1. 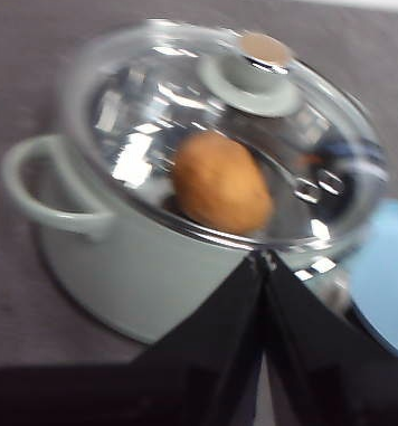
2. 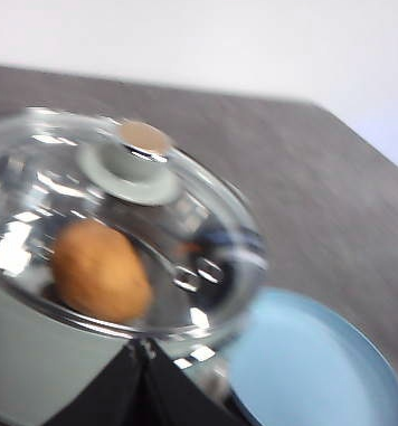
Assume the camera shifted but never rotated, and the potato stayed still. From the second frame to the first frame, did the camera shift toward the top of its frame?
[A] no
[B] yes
[A]
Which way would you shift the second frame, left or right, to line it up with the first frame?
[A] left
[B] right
[B]
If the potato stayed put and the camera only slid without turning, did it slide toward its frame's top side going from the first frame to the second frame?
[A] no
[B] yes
[B]
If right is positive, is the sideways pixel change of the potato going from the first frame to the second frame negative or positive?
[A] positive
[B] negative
[B]
